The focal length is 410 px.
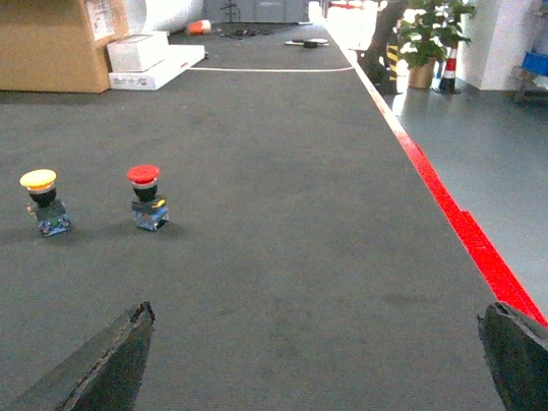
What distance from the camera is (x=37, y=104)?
1.058m

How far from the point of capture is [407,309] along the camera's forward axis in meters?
0.407

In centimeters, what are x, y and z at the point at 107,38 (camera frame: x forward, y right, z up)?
(117.1, -47.0, 47.1)

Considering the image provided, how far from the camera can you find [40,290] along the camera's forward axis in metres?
0.430

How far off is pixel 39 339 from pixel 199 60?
1.378 metres

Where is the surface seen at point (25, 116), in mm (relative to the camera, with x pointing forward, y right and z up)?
(974, -585, 209)

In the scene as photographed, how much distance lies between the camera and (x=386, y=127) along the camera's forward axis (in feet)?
3.052

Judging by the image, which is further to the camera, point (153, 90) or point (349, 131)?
point (153, 90)

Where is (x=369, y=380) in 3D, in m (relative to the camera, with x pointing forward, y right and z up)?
(0.333, 0.079, -0.146)

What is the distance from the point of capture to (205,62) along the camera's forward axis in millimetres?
1571

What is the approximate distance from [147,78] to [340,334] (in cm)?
102.4

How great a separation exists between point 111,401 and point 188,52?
1544mm

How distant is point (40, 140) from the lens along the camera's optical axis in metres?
0.839

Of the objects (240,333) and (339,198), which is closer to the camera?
(240,333)

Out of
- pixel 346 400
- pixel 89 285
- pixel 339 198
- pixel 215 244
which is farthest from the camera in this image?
pixel 339 198

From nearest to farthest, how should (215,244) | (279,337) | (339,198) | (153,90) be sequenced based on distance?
(279,337)
(215,244)
(339,198)
(153,90)

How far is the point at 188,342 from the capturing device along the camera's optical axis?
0.368 meters

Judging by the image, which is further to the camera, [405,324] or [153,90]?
[153,90]

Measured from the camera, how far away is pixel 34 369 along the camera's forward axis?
0.342 meters

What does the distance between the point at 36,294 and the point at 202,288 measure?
0.173 m

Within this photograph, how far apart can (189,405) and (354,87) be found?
109.5 cm

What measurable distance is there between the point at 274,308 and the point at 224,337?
5.9 cm

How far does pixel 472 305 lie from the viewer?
413mm
